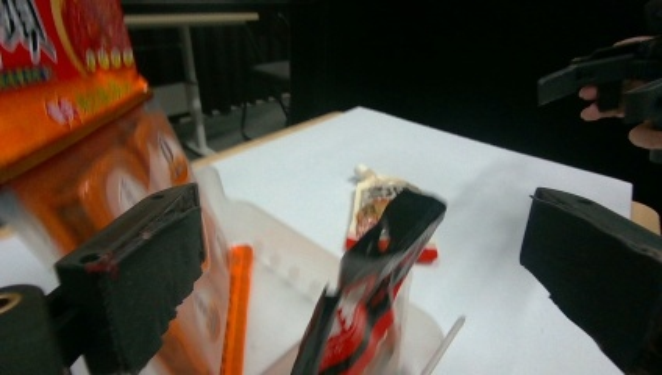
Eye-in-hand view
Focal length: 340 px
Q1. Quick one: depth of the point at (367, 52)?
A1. Roughly 1.4 meters.

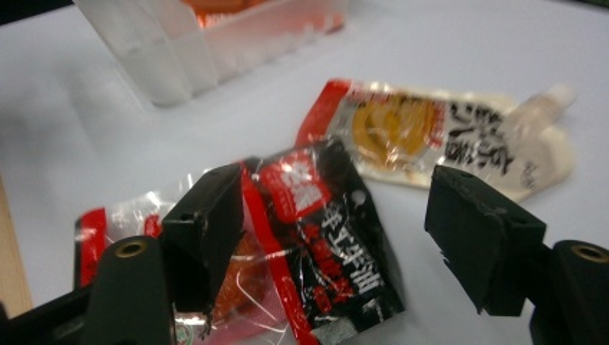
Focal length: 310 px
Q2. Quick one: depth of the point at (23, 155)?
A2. Roughly 0.2 meters.

